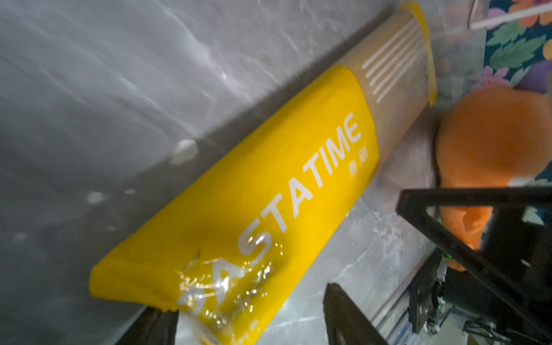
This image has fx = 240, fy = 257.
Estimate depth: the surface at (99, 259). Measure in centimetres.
8.2 centimetres
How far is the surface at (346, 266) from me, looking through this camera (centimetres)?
21.0 centimetres
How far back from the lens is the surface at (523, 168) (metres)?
0.260 metres
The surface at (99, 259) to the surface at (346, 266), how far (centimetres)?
18.3 centimetres
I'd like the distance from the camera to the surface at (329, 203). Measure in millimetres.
128 millimetres
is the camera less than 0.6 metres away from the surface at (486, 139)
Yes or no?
Yes
